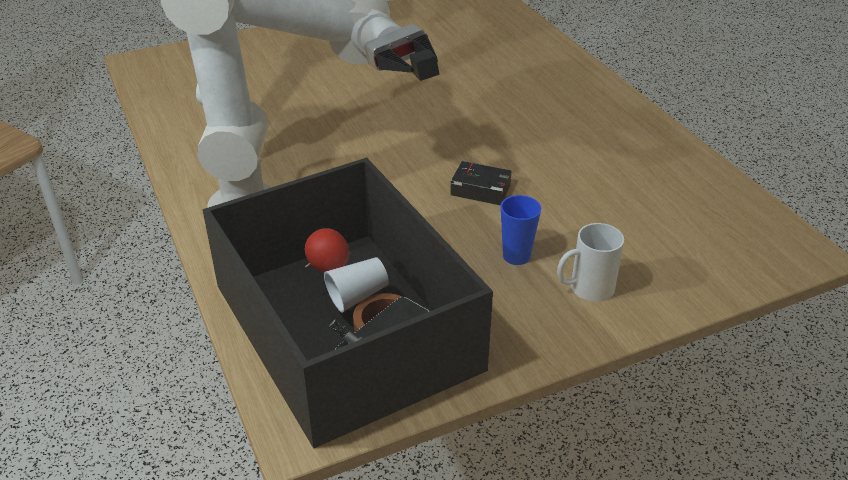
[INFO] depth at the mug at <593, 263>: 146cm.
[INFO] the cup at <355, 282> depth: 142cm.
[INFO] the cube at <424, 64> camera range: 146cm.
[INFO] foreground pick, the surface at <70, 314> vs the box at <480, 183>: The box at <480, 183>.
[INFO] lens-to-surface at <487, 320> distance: 132cm.
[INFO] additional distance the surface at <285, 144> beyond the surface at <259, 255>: 35cm.
